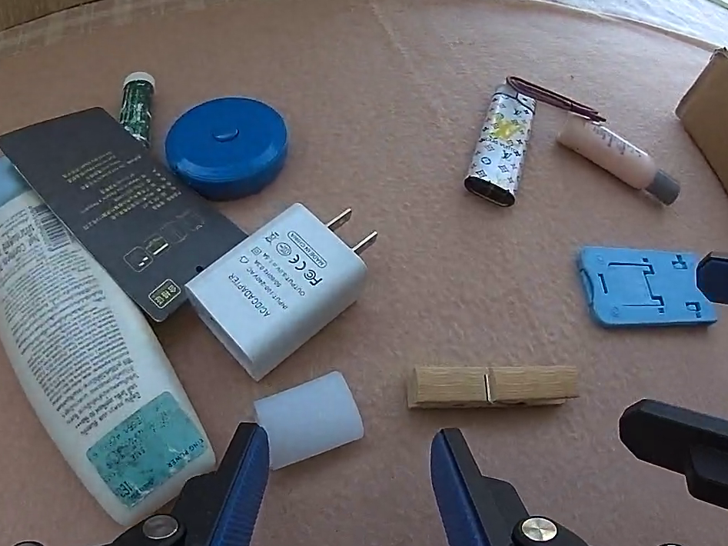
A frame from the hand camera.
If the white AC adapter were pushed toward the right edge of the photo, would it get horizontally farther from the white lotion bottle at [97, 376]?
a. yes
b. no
a
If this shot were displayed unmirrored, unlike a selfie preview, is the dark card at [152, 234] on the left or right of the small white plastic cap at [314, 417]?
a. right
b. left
b
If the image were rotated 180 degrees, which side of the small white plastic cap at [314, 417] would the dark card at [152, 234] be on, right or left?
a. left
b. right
b
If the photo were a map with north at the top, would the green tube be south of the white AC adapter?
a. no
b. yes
a
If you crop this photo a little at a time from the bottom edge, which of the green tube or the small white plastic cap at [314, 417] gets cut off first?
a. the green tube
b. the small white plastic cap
b
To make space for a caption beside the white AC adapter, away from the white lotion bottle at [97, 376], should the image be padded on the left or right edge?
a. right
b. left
a
